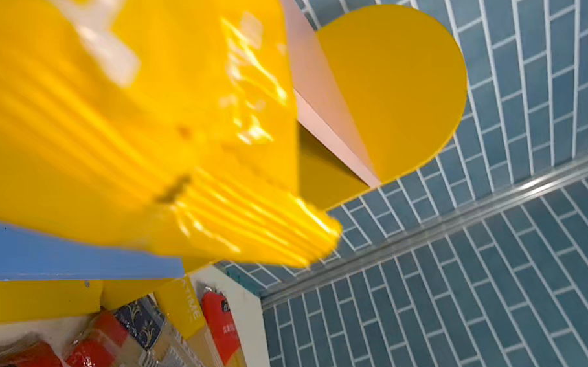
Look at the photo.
> Could you check which is nearer to the camera, point [577, 188] or point [418, 96]?
Point [418, 96]
> Does point [390, 106] lie beyond 1 m of the camera? (Y/N)
N
> distance camera point [180, 254]
Measure in metres.
Approximately 0.067 m
> Next, the distance between point [368, 255] and point [390, 106]. Measure in metres.
Approximately 0.625 m
> distance from camera to point [559, 210] (metres)?
Approximately 0.960 m
